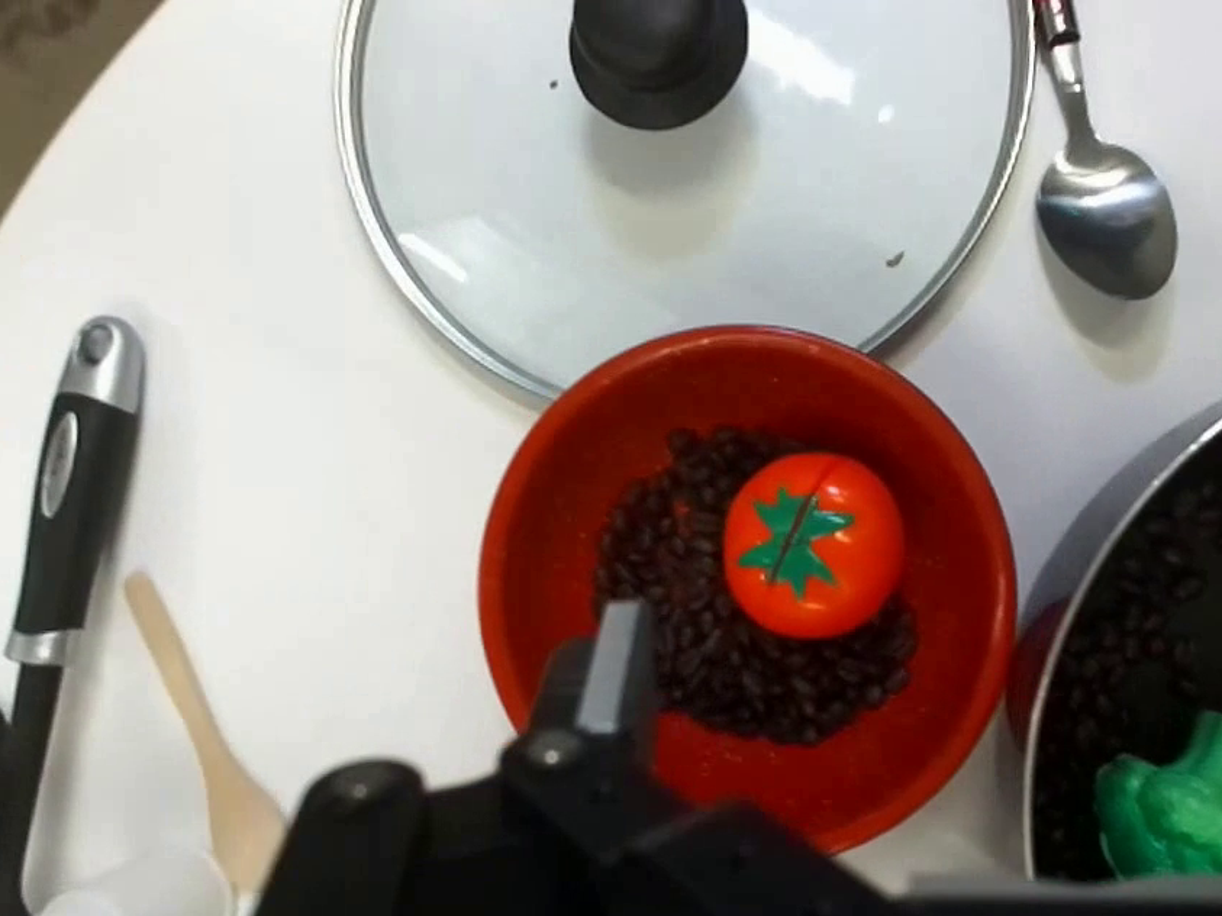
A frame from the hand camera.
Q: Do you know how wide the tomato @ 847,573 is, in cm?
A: Approximately 5.7 centimetres.
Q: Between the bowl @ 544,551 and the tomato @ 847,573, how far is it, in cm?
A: Just about 10.3 centimetres.
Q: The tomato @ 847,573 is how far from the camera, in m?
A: Somewhere near 0.322 metres.
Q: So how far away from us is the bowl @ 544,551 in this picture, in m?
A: About 0.354 metres from the camera.
